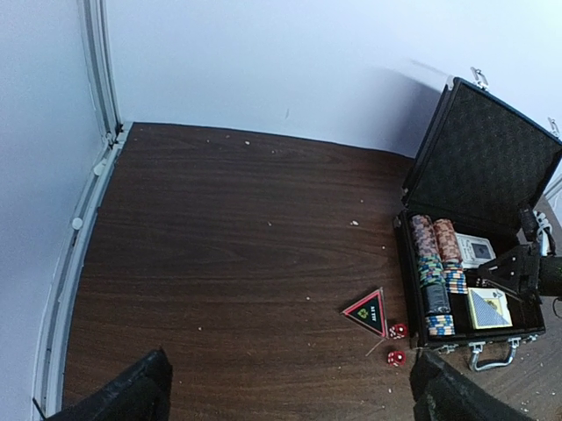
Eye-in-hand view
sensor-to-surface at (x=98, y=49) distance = 322 mm
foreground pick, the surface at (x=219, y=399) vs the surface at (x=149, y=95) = the surface at (x=219, y=399)
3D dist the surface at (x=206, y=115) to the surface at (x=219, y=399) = 421 mm
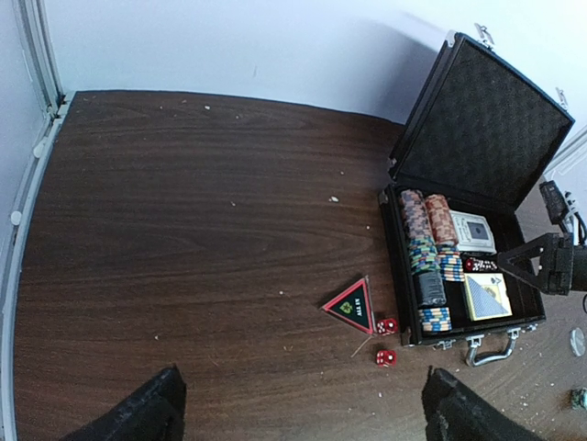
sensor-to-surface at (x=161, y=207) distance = 305 mm
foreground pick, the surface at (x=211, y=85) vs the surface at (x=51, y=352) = the surface at (x=51, y=352)
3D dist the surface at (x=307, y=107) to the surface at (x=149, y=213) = 287 mm
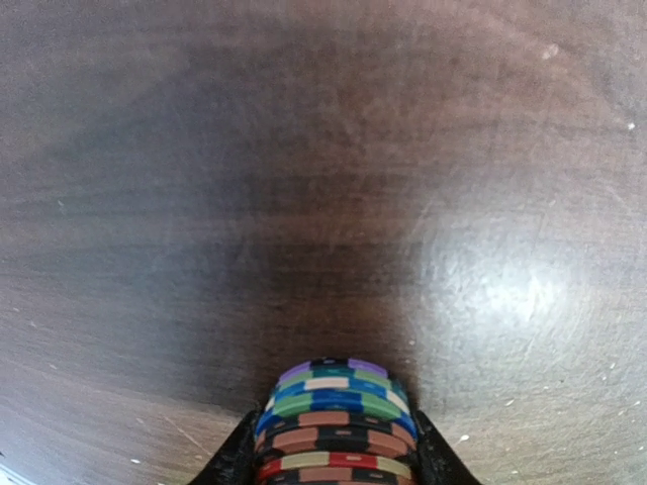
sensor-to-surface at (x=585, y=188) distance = 63 mm
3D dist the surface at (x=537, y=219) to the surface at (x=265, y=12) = 71 mm
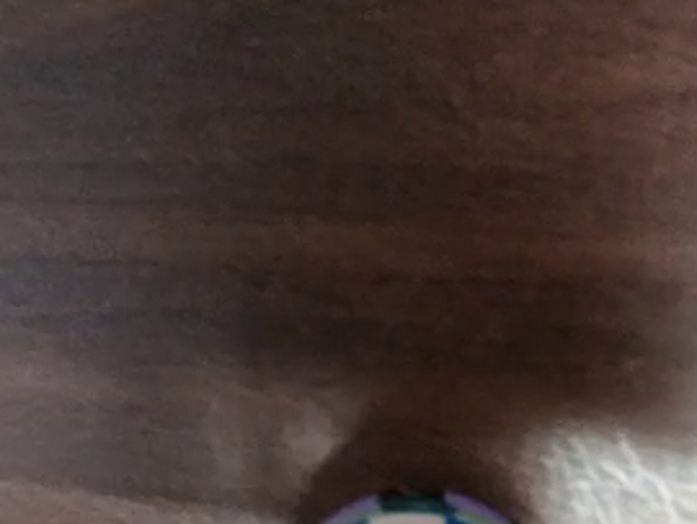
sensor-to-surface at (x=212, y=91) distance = 112 mm
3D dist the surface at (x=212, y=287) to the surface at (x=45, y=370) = 31 mm
